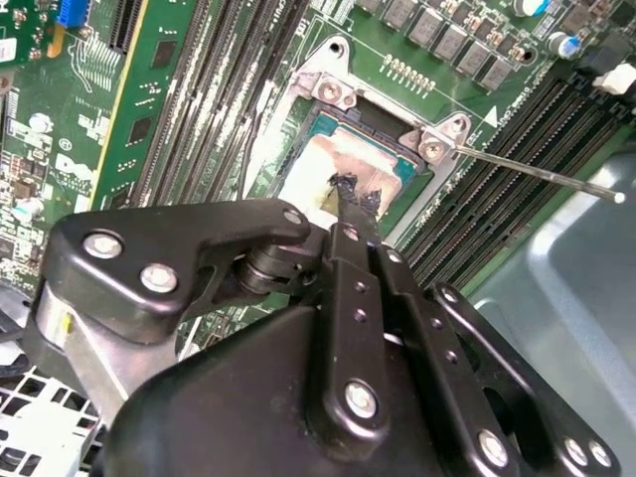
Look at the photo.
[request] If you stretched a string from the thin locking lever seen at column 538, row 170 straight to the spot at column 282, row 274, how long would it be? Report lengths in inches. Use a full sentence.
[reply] Going straight from the thin locking lever seen at column 538, row 170 to the spot at column 282, row 274 covers 3.1 inches.
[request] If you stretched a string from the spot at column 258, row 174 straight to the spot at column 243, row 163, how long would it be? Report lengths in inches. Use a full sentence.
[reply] Going straight from the spot at column 258, row 174 to the spot at column 243, row 163 covers 0.3 inches.
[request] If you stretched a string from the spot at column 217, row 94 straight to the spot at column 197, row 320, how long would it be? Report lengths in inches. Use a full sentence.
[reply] Going straight from the spot at column 217, row 94 to the spot at column 197, row 320 covers 4.9 inches.
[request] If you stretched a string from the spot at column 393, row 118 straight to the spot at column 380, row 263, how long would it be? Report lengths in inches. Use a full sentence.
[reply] Going straight from the spot at column 393, row 118 to the spot at column 380, row 263 covers 2.5 inches.
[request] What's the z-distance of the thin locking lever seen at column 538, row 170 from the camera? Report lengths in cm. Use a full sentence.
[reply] Relative to the camera, the thin locking lever seen at column 538, row 170 sits at a depth of 11.3 centimetres.
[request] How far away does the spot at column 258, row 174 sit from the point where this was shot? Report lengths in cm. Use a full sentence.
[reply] The spot at column 258, row 174 sits 16.8 centimetres from the camera.
